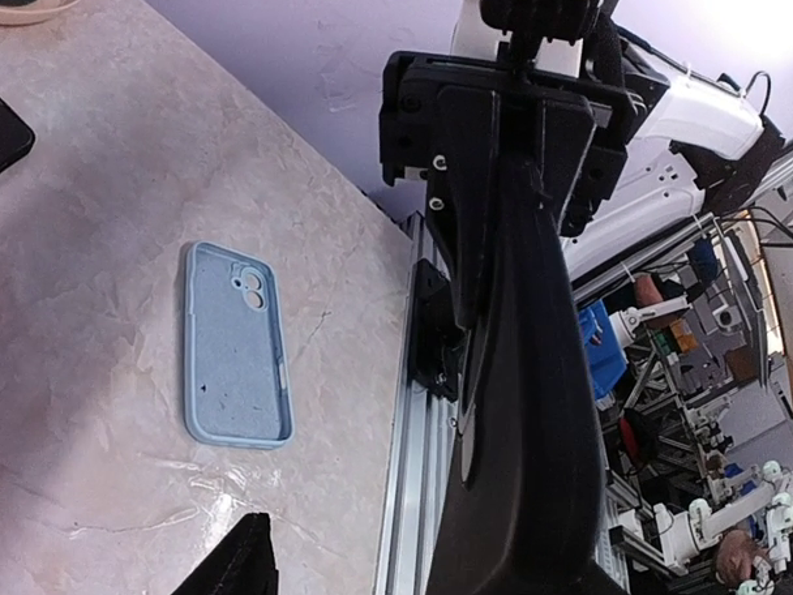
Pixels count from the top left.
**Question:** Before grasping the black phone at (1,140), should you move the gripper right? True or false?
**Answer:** false

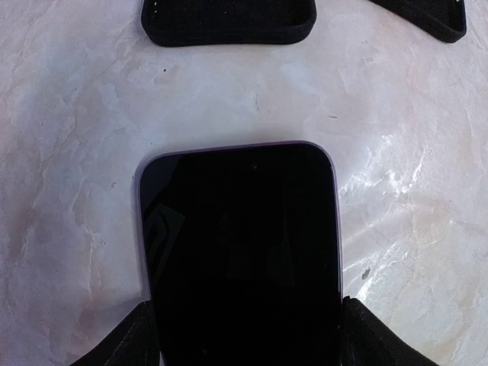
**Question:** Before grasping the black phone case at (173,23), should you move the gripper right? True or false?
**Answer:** false

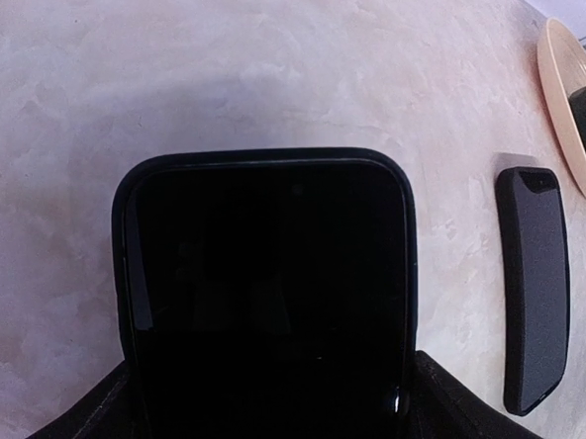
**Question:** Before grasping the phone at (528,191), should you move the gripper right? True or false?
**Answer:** true

